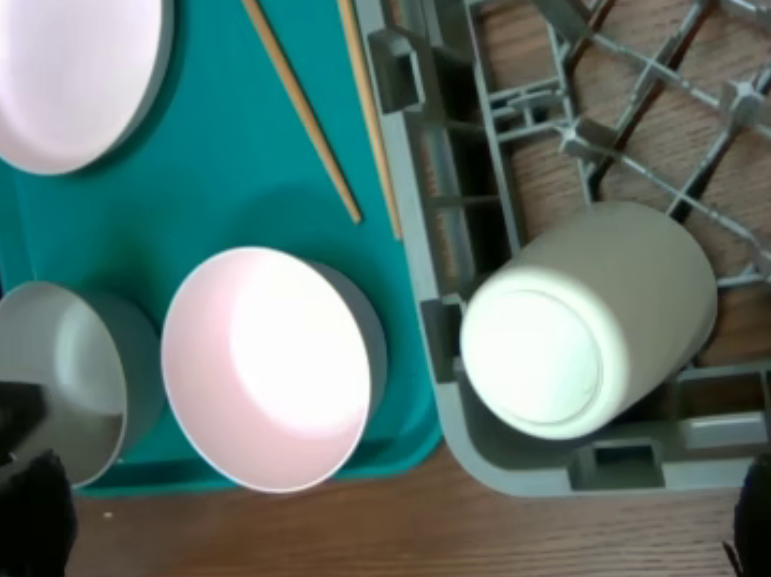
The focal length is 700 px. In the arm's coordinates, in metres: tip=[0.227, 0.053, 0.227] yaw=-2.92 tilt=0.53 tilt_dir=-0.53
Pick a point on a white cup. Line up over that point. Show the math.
White cup: at (591, 314)
Going straight down, the gripper lands at: (564, 325)
Gap right in the image ≈ 0.008 m
Gap up in the image ≈ 0.004 m
Image right, in the arm's axes = (cos(yaw), sin(yaw)) = (cos(-2.92), sin(-2.92)) = (-0.976, -0.220)
Image up, in the arm's axes = (-sin(yaw), cos(yaw)) = (0.220, -0.976)
Move = gap right · image right + gap up · image up = 0.008 · (-0.976, -0.220) + 0.004 · (0.220, -0.976) = (-0.007, -0.006) m
Target = tip + move = (0.227, 0.053) + (-0.007, -0.006) = (0.220, 0.047) m
Length of the move = √((-0.007)² + (-0.006)²) = 0.009 m
Lined up before the move (within 0.02 m)? 0.009 < 0.02, so yes
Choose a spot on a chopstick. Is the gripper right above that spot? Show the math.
Chopstick: at (338, 183)
Going straight down, the gripper lands at: (564, 325)
Gap right in the image ≈ -0.136 m
Gap up in the image ≈ 0.041 m
Image right, in the arm's axes = (cos(yaw), sin(yaw)) = (cos(-2.92), sin(-2.92)) = (-0.976, -0.220)
Image up, in the arm's axes = (-sin(yaw), cos(yaw)) = (0.220, -0.976)
Move = gap right · image right + gap up · image up = -0.136 · (-0.976, -0.220) + 0.041 · (0.220, -0.976) = (0.142, -0.010) m
Target = tip + move = (0.227, 0.053) + (0.142, -0.010) = (0.369, 0.043) m
Length of the move = √(0.142² + (-0.010)²) = 0.142 m
Lined up (within 0.02 m)? 0.142 ≥ 0.02, so no
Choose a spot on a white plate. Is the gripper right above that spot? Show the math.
White plate: at (61, 31)
Going straight down, the gripper lands at: (564, 325)
Gap right in the image ≈ -0.336 m
Gap up in the image ≈ 0.135 m
Image right, in the arm's axes = (cos(yaw), sin(yaw)) = (cos(-2.92), sin(-2.92)) = (-0.976, -0.220)
Image up, in the arm's axes = (-sin(yaw), cos(yaw)) = (0.220, -0.976)
Move = gap right · image right + gap up · image up = -0.336 · (-0.976, -0.220) + 0.135 · (0.220, -0.976) = (0.358, -0.058) m
Target = tip + move = (0.227, 0.053) + (0.358, -0.058) = (0.585, -0.005) m
Length of the move = √(0.358² + (-0.058)²) = 0.363 m
Lined up (within 0.02 m)? 0.363 ≥ 0.02, so no
